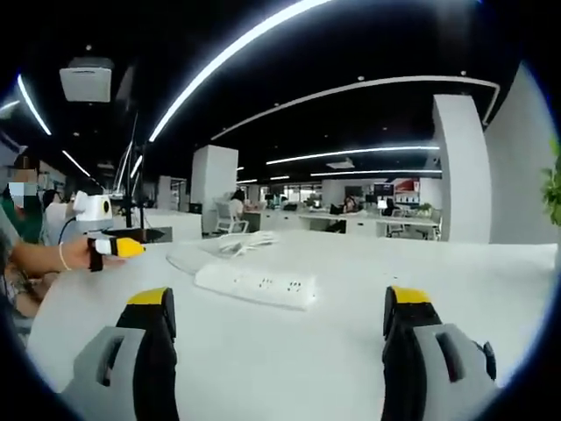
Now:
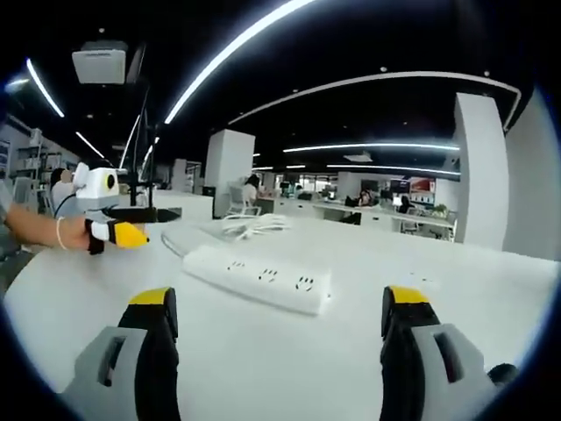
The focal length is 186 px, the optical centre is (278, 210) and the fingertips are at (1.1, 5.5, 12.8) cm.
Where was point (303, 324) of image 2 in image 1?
[295, 321]
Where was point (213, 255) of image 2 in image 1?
[214, 271]
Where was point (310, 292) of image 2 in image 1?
[299, 293]
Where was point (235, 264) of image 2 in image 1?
[236, 277]
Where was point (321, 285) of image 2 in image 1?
[307, 287]
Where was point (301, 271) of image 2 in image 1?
[292, 278]
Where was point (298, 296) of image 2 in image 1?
[290, 296]
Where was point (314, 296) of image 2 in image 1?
[302, 295]
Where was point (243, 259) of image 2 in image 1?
[240, 272]
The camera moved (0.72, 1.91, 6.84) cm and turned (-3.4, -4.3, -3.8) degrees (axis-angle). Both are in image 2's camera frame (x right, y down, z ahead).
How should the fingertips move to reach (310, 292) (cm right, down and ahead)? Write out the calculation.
Same point in image 1: (299, 293)
Lens distortion: too large to triangulate
Depth by eye ~ 18.3 cm
Right of the camera ~ 3.5 cm
Down from the camera ~ 8.8 cm
From the fingertips = (right, down, depth) - fingertips = (3.5, 8.8, 18.3) - (1.1, 5.5, 12.8) = (2.4, 3.3, 5.5) cm
Between the fingers? no
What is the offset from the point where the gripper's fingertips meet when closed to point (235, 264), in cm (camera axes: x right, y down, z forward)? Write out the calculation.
Same point in image 1: (236, 277)
Lens distortion: too large to triangulate
Depth by eye ~ 23.9 cm
Right of the camera ~ -5.8 cm
Down from the camera ~ 7.3 cm
From the fingertips = (right, down, depth) - fingertips = (-5.8, 7.3, 23.9) - (1.1, 5.5, 12.8) = (-6.9, 1.8, 11.1) cm
Between the fingers? no
